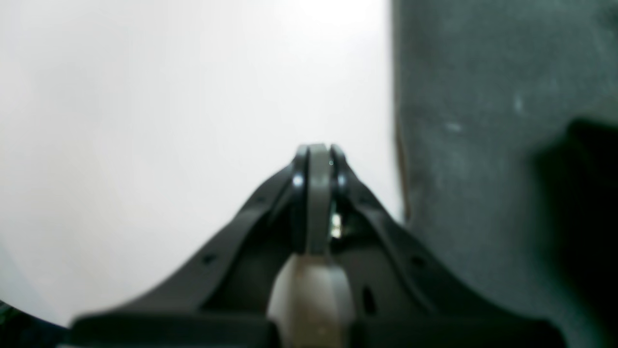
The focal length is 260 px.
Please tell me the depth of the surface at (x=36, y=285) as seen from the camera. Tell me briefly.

From where the picture was taken, the surface at (x=36, y=285) is about 15.7 cm away.

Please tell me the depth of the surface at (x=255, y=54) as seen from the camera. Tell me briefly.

From where the picture was taken, the surface at (x=255, y=54) is about 10.2 cm away.

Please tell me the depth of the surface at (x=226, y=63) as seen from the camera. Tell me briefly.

From where the picture was taken, the surface at (x=226, y=63) is about 10.4 cm away.

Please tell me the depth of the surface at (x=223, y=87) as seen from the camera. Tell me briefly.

From where the picture was taken, the surface at (x=223, y=87) is about 10.7 cm away.

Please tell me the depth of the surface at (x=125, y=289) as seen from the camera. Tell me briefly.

From where the picture was taken, the surface at (x=125, y=289) is about 14.6 cm away.

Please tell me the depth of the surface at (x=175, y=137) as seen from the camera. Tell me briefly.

From where the picture was taken, the surface at (x=175, y=137) is about 11.6 cm away.

